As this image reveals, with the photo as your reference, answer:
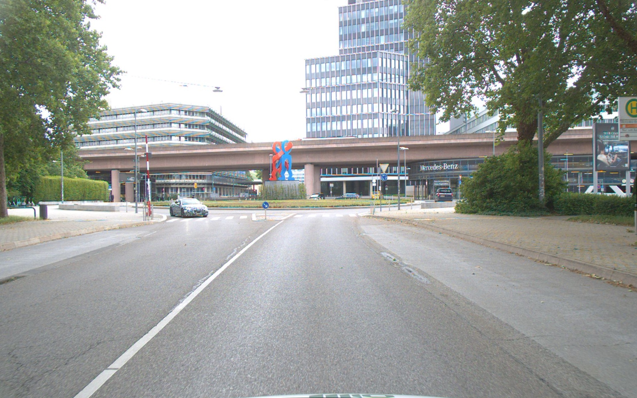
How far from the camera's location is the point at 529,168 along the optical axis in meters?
32.0

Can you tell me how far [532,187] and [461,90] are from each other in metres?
7.17

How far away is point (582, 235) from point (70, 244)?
55.6 feet

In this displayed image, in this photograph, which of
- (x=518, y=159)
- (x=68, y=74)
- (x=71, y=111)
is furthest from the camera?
(x=71, y=111)

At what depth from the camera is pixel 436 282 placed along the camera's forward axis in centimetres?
975

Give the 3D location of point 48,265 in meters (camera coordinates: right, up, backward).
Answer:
(-6.87, -1.67, -13.40)

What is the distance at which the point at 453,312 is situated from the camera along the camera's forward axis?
7.26 metres

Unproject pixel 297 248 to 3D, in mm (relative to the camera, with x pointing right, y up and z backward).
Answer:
(-772, -1475, -15614)

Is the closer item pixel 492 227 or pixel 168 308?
pixel 168 308

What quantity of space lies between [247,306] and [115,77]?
32480 millimetres

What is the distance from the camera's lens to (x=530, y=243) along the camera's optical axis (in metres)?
14.1

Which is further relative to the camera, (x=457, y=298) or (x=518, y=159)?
(x=518, y=159)

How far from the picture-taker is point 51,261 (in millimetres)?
14242

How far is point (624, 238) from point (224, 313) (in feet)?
39.3

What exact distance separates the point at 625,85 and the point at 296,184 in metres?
47.6

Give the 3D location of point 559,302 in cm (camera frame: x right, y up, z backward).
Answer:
(340, -147, -772)

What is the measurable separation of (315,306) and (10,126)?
98.1ft

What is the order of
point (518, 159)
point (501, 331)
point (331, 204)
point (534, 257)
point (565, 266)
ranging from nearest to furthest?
1. point (501, 331)
2. point (565, 266)
3. point (534, 257)
4. point (518, 159)
5. point (331, 204)

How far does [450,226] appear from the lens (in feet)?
71.5

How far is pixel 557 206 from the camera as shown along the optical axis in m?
31.1

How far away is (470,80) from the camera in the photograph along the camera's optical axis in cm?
3879

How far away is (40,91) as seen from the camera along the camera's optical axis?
2682 centimetres

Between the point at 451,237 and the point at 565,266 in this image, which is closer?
the point at 565,266
